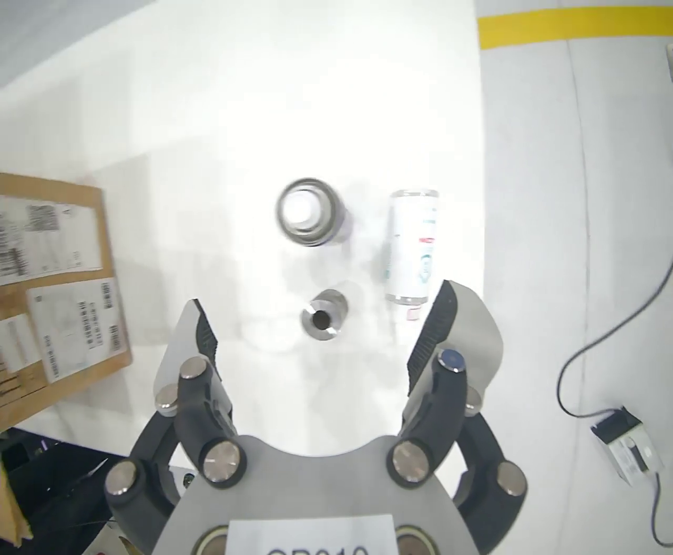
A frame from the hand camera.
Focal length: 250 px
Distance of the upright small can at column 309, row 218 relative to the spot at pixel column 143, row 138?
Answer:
~27.2 centimetres
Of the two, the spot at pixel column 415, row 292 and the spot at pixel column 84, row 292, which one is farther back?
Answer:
Farther: the spot at pixel column 84, row 292
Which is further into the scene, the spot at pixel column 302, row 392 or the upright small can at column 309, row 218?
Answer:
The spot at pixel column 302, row 392 sits farther back.
